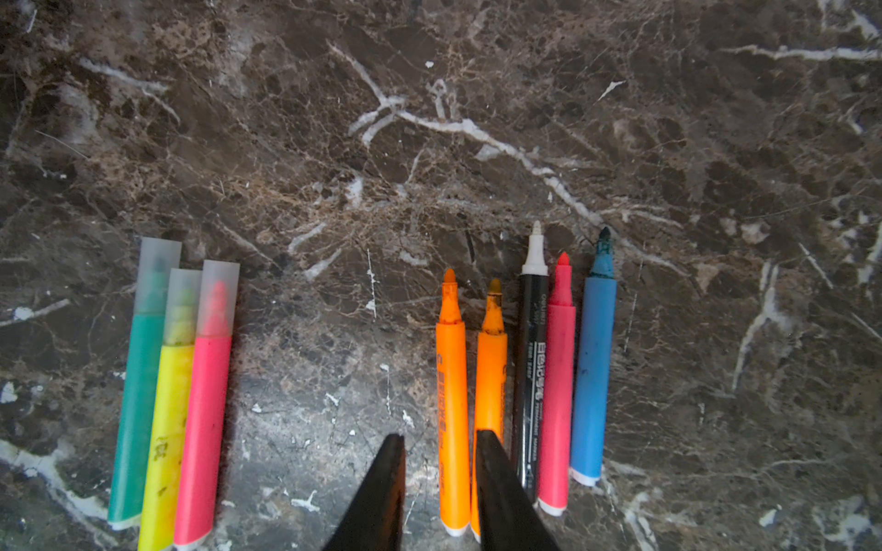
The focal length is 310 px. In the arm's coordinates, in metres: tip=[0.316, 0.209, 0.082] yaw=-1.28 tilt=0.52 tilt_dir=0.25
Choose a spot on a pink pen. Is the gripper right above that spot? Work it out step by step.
Pink pen: pixel (197, 494)
Going straight down, the gripper lands at: (438, 390)
Offset right in the picture ≈ -0.117 m
Offset up in the picture ≈ -0.047 m
Picture right, in the arm's axes = (cos(yaw), sin(yaw)) = (cos(-1.28), sin(-1.28)) = (0.287, -0.958)
Picture up, in the arm's axes = (-sin(yaw), cos(yaw)) = (0.958, 0.287)
Move = offset right · picture right + offset up · picture up = -0.117 · (0.287, -0.958) + (-0.047) · (0.958, 0.287) = (-0.079, 0.099) m
Target = tip + move = (0.316, 0.209) + (-0.079, 0.099) = (0.237, 0.308) m
Length of the move = √((-0.079)² + 0.099²) = 0.127 m
Lined up (within 0.02 m)? 0.127 ≥ 0.02, so no
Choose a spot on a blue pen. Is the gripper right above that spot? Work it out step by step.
Blue pen: pixel (598, 306)
Going straight down, the gripper lands at: (438, 390)
Offset right in the picture ≈ 0.081 m
Offset up in the picture ≈ 0.040 m
Picture right, in the arm's axes = (cos(yaw), sin(yaw)) = (cos(-1.28), sin(-1.28)) = (0.287, -0.958)
Picture up, in the arm's axes = (-sin(yaw), cos(yaw)) = (0.958, 0.287)
Move = offset right · picture right + offset up · picture up = 0.081 · (0.287, -0.958) + 0.040 · (0.958, 0.287) = (0.062, -0.066) m
Target = tip + move = (0.316, 0.209) + (0.062, -0.066) = (0.378, 0.143) m
Length of the move = √(0.062² + (-0.066)²) = 0.091 m
Lined up (within 0.02 m)? 0.091 ≥ 0.02, so no
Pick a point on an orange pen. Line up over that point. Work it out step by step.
Orange pen: pixel (451, 328)
Going straight down, the gripper lands at: (438, 390)
Offset right in the picture ≈ 0.006 m
Offset up in the picture ≈ 0.030 m
Picture right, in the arm's axes = (cos(yaw), sin(yaw)) = (cos(-1.28), sin(-1.28)) = (0.287, -0.958)
Picture up, in the arm's axes = (-sin(yaw), cos(yaw)) = (0.958, 0.287)
Move = offset right · picture right + offset up · picture up = 0.006 · (0.287, -0.958) + 0.030 · (0.958, 0.287) = (0.030, 0.003) m
Target = tip + move = (0.316, 0.209) + (0.030, 0.003) = (0.346, 0.212) m
Length of the move = √(0.030² + 0.003²) = 0.030 m
Lined up before moving (within 0.02 m)? 0.030 ≥ 0.02, so no
